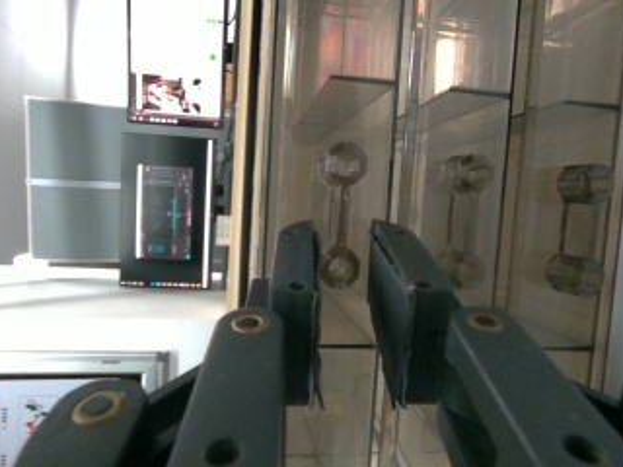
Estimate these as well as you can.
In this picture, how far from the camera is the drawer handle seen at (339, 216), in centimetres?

around 9.9 cm

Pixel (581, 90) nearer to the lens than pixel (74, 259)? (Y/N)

Y

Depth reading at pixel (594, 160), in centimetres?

around 12.2 cm

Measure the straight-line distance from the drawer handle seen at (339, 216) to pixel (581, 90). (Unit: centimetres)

around 8.1 cm

